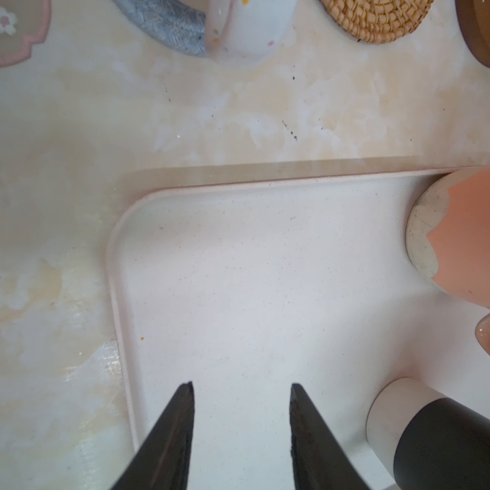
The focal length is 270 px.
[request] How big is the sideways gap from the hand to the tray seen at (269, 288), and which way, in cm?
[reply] 1.8 centimetres right.
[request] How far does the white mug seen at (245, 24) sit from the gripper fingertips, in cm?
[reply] About 10.7 centimetres.
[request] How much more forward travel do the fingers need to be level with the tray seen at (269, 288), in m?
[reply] About 0.085 metres.
